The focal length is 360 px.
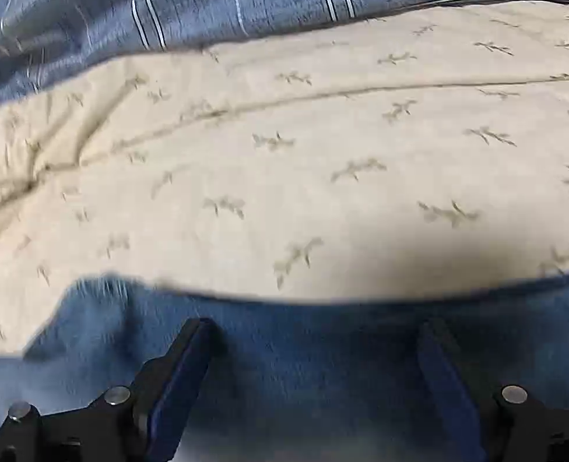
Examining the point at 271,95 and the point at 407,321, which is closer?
the point at 407,321

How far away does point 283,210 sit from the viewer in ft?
0.545

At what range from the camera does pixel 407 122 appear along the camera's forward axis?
17.7cm

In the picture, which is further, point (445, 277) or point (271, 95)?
point (271, 95)

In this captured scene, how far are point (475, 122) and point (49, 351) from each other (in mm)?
228

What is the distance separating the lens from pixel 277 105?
21.3cm

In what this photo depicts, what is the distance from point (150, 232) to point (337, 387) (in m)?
0.129

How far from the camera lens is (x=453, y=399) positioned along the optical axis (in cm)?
7.5

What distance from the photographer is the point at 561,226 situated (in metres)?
0.120

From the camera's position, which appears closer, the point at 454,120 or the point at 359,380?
the point at 359,380

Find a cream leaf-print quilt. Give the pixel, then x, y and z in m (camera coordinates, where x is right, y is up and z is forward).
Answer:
(312, 151), at (0.014, 0.041, 0.183)

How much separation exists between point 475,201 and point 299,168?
0.087 metres

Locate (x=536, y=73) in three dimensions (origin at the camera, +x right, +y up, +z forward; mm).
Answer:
(159, 102, 170)

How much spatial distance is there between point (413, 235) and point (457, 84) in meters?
0.113

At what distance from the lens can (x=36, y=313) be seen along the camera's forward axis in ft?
0.587

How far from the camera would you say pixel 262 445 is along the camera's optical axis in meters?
0.102

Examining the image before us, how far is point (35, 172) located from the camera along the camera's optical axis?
0.260 meters

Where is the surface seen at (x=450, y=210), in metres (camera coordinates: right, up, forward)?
(0.071, 0.009, 0.141)
